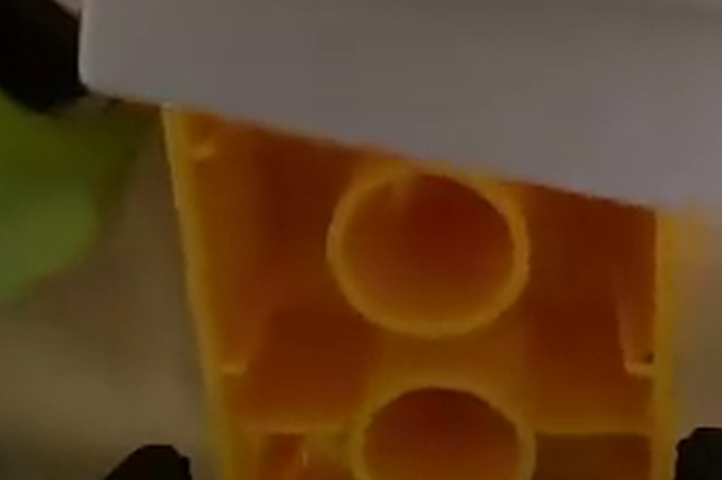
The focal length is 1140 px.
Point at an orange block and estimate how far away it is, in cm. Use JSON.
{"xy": [441, 455], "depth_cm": 8.5}
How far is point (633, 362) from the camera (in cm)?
7.9
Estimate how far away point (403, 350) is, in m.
0.08
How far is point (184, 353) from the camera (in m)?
0.11
